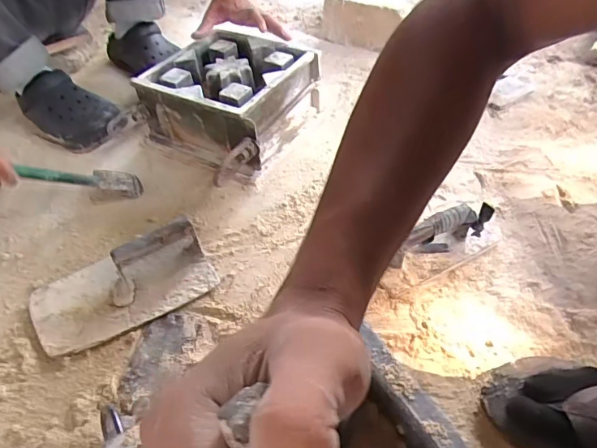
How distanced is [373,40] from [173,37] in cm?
46.1

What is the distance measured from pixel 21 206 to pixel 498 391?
72.6 centimetres

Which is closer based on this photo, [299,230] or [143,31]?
[299,230]

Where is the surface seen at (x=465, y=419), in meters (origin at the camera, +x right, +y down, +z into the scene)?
(0.175, 0.205, 0.475)

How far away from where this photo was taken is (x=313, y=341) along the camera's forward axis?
13.7 centimetres

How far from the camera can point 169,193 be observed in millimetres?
725

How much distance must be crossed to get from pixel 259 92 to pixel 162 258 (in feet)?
0.92

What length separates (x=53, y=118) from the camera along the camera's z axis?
2.504 feet

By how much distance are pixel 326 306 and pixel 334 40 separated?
977 millimetres

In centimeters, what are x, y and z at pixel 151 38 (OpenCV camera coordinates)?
(-28.6, -36.0, 87.8)

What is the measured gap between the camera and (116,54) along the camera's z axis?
0.89 m

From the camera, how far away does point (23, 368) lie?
1.727 ft

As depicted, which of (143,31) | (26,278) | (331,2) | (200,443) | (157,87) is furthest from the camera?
(331,2)

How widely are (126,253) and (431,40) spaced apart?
1.400 ft

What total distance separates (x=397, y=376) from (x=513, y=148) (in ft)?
1.79

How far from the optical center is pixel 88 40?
0.94m

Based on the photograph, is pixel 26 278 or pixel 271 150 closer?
pixel 26 278

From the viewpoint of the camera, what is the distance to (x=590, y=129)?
2.580ft

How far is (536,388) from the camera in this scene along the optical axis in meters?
0.46

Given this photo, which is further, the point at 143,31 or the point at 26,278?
the point at 143,31

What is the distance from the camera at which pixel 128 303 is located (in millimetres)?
574

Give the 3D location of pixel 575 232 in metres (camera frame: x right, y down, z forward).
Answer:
(0.387, 0.012, 0.632)

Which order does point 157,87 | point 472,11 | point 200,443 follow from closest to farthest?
point 200,443 → point 472,11 → point 157,87
